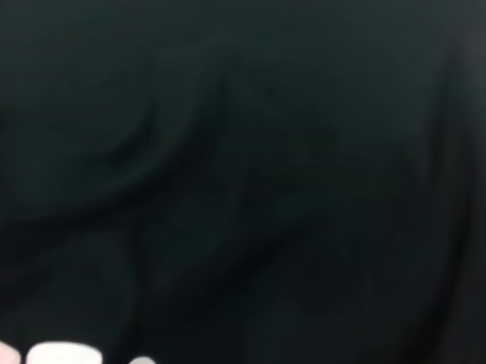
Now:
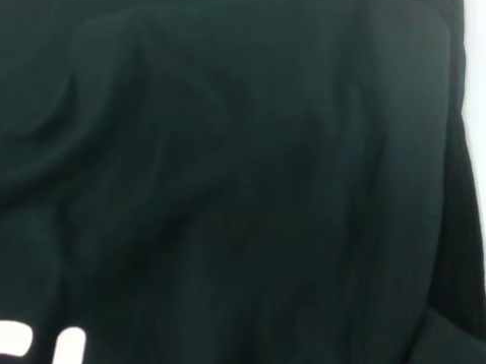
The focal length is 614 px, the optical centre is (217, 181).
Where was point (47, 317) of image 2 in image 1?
[117, 344]
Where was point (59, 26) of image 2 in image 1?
[136, 52]
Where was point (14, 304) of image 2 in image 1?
[81, 328]
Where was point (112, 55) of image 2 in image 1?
[191, 85]
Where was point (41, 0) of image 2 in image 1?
[118, 25]
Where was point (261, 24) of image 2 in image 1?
[349, 68]
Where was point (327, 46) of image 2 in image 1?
[420, 95]
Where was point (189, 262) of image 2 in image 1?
[270, 302]
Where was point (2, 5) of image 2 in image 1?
[78, 26]
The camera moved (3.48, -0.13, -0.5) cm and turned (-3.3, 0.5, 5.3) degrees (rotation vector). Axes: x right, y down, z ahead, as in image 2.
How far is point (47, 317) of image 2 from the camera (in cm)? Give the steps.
In image 1: (117, 344)
Lens distortion: small
With the camera's turn undone = (117, 344) rotated by (3.3, -0.5, -5.3) degrees = (127, 316)
Disparity in x = 127 − 47 = 80 px
Pixels from centre = 127 − 217 = -90 px
Depth = (focal length × move right − pixels from centre × move ahead) ÷ disparity = (614 × 3.48 − (-90) × (-0.5)) ÷ 80 = (2136.72 − 45) ÷ 80 = 2091.72 ÷ 80 = 26.1 cm
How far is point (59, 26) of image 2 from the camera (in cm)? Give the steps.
In image 1: (136, 52)
Lens distortion: small
With the camera's turn undone = (136, 52) rotated by (3.3, -0.5, -5.3) degrees = (116, 23)
Disparity in x = 116 − 59 = 57 px
Pixels from centre = 116 − 217 = -101 px
Depth = (focal length × move right − pixels from centre × move ahead) ÷ disparity = (614 × 3.48 − (-101) × (-0.5)) ÷ 57 = (2136.72 − 50.5) ÷ 57 = 2086.22 ÷ 57 = 36.6 cm
